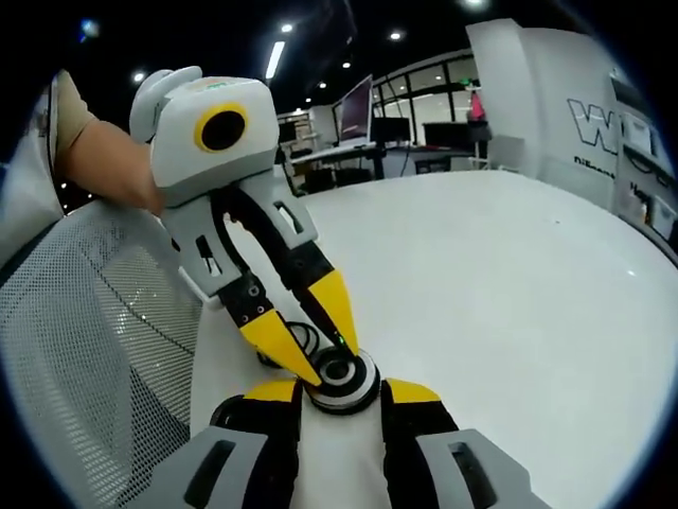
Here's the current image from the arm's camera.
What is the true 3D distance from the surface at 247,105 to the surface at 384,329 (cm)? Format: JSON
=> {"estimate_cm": 16.9}
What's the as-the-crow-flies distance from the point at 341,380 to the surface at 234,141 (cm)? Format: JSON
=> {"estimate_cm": 13.5}
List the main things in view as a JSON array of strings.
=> ["white tabletop", "grippers with yellow fingertips", "round black and silver object", "grey mesh surface", "person's arm", "monitors", "desks", "ceiling lights", "white wall with lettering", "shelves"]
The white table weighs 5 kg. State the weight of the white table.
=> 5 kg
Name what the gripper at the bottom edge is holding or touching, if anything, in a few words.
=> A round black and silver object
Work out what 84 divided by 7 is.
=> 84 divided by 7 is 12.
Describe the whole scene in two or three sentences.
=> A wide-angle view shows a white tabletop in an office-like room, with desks, monitors and ceiling lights in the background. A second gripper, grey and white with yellow-tipped fingers, reaches in from the upper left beside a person's arm, meeting a round black and silver object near the camera's own gripper. A grey mesh surface stands at the left.
